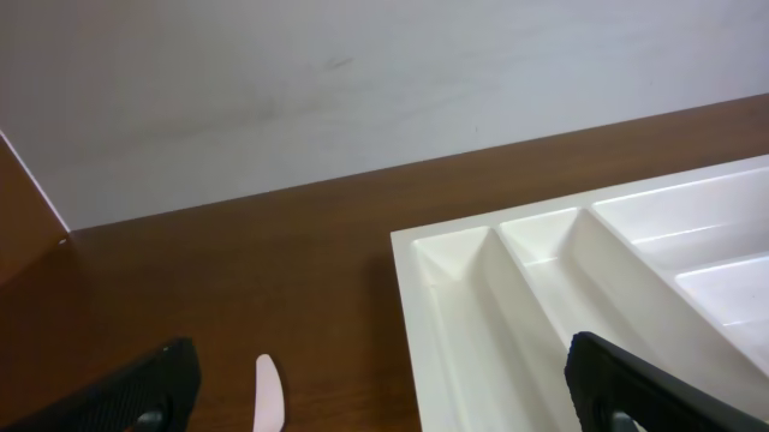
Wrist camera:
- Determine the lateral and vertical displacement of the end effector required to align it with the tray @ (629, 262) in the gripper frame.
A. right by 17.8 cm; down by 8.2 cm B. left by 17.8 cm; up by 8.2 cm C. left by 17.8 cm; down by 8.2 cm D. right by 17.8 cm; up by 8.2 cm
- A
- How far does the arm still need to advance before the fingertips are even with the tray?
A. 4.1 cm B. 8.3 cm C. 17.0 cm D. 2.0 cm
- C
